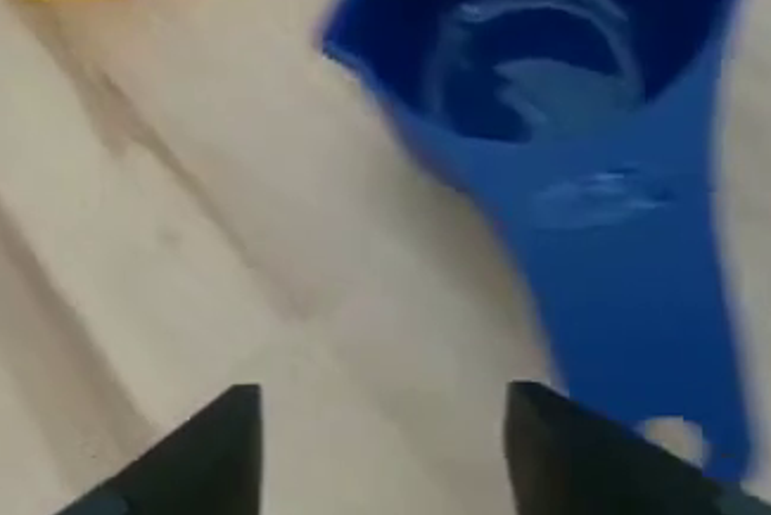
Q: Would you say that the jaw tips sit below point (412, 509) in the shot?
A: No.
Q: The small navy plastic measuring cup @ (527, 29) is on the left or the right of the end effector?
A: Should be right.
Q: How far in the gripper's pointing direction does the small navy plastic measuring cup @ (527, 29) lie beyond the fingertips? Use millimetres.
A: Something like 95 millimetres.
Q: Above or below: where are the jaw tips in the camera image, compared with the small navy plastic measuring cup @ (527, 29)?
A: The jaw tips appear below the small navy plastic measuring cup @ (527, 29) in the camera image.
